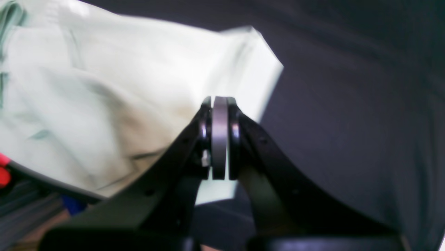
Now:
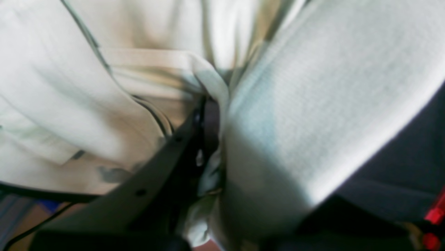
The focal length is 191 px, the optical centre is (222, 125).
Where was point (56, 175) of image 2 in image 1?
[119, 184]
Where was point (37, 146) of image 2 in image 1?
[119, 161]
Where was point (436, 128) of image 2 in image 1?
[382, 207]
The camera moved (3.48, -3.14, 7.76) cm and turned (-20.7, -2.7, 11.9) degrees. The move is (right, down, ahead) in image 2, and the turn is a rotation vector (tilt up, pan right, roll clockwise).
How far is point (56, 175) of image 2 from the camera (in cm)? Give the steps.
Same point in image 1: (119, 184)
Lens distortion: small
Corrected for the turn = (119, 184) rotated by (20.7, 2.7, -11.9) degrees = (142, 130)
Disparity in x = 142 - 56 = 86 px
Pixels from centre = 142 - 222 = -80 px
Depth = (focal length × move right - pixels from centre × move ahead) / disparity = (191 × 3.48 - (-80) × 7.76) / 86 = (664.68 - (-620.8)) / 86 = 1285.48 / 86 = 14.9 cm
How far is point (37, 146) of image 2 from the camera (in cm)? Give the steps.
Same point in image 1: (119, 161)
Lens distortion: small
Corrected for the turn = (119, 161) rotated by (20.7, 2.7, -11.9) degrees = (134, 111)
Disparity in x = 134 - 37 = 97 px
Pixels from centre = 134 - 222 = -88 px
Depth = (focal length × move right - pixels from centre × move ahead) / disparity = (191 × 3.48 - (-88) × 7.76) / 97 = (664.68 - (-682.88)) / 97 = 1347.56 / 97 = 13.9 cm
